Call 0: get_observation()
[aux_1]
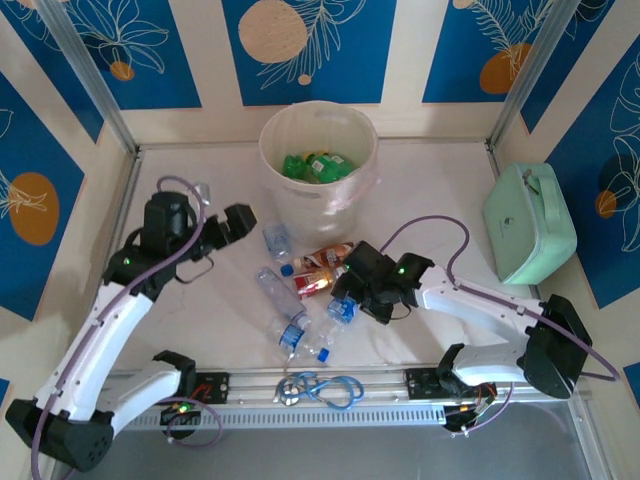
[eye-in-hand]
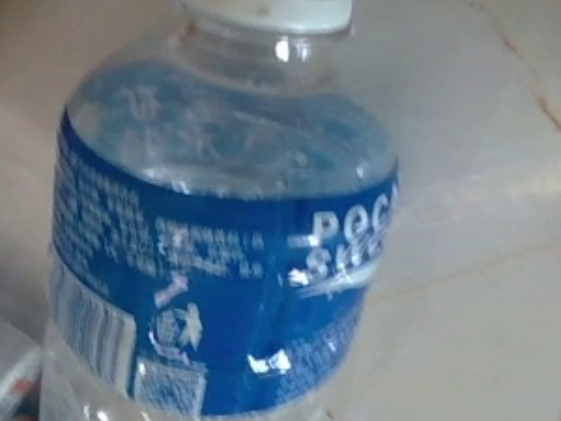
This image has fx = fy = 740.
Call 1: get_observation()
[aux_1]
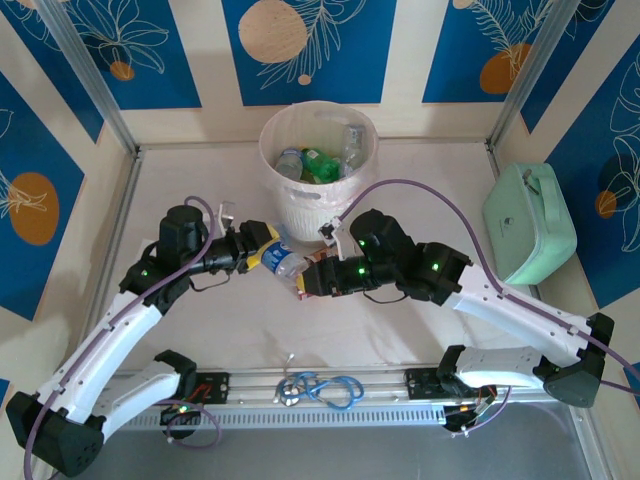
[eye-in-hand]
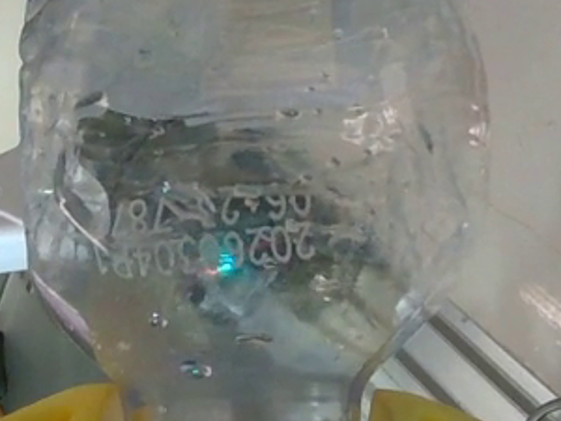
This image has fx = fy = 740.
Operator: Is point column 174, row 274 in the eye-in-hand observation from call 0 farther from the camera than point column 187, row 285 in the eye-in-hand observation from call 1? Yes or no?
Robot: yes
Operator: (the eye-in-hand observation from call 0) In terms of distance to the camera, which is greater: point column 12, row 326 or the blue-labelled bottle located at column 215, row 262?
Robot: point column 12, row 326
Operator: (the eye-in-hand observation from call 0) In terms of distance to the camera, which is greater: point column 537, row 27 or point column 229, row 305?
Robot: point column 537, row 27
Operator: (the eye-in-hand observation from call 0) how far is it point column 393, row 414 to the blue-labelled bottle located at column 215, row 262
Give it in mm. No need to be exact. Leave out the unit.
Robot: 103
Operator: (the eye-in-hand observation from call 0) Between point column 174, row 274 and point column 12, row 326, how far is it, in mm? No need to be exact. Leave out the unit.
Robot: 109
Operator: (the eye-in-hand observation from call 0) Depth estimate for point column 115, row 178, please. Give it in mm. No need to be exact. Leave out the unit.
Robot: 113
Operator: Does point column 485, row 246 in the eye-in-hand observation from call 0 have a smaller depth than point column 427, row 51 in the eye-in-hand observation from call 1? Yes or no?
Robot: no
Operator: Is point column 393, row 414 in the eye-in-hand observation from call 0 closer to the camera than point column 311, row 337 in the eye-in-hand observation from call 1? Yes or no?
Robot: no
